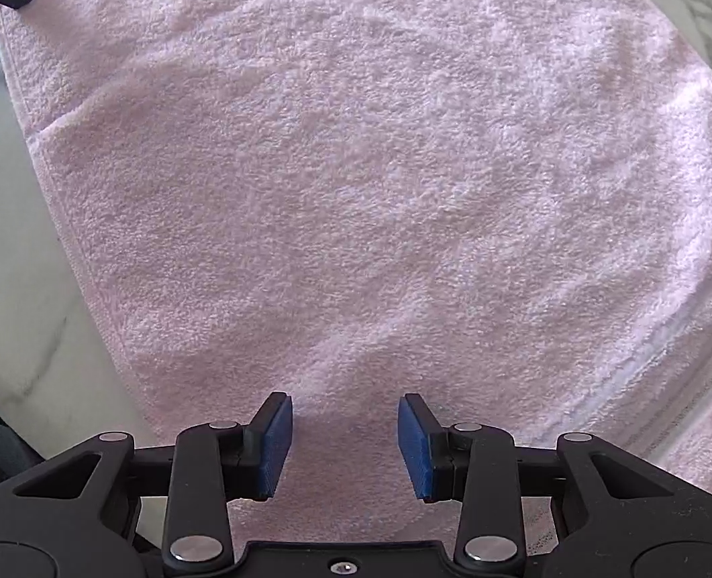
lens-to-pixel (433, 489) distance: 95 mm.
pixel (555, 306) distance from lens: 168 mm.
sensor-to-pixel (577, 475) distance: 75 mm.
pixel (302, 574) depth estimate: 53 mm.
pixel (333, 515) z-depth: 142 mm.
sensor-to-pixel (274, 283) distance: 168 mm.
